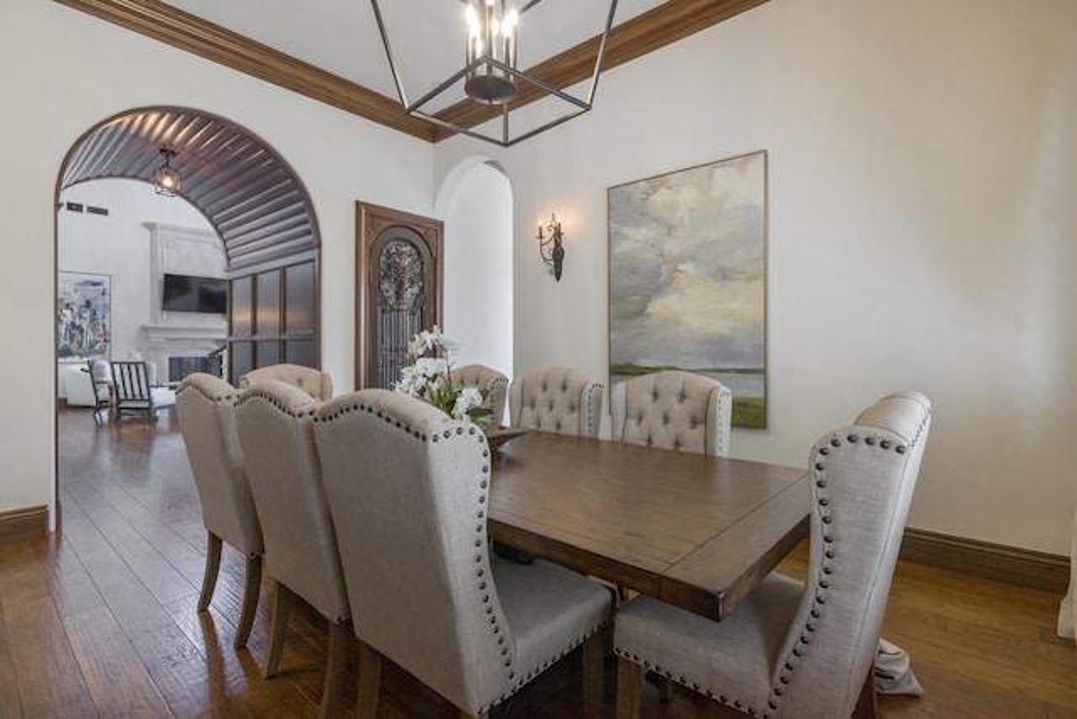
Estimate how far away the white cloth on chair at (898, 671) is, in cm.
162.2
